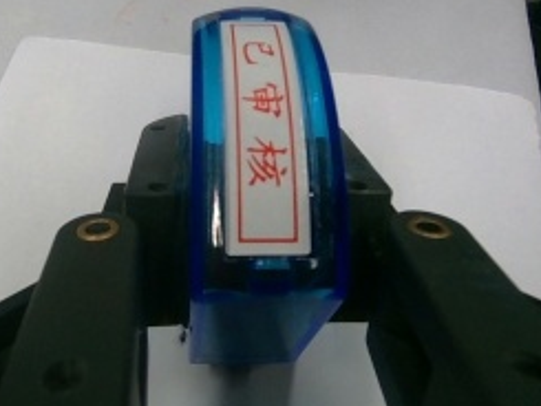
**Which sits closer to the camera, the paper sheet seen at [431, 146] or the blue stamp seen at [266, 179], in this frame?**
The blue stamp.

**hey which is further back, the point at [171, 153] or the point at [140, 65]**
The point at [140, 65].

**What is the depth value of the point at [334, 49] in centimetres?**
Approximately 14.2 centimetres.

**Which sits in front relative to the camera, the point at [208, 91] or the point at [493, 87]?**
The point at [208, 91].

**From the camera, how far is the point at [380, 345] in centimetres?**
Approximately 8.3 centimetres.

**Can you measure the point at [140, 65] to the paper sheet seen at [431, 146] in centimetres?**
Approximately 8.3 centimetres.

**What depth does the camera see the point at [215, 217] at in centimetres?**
Approximately 7.2 centimetres.

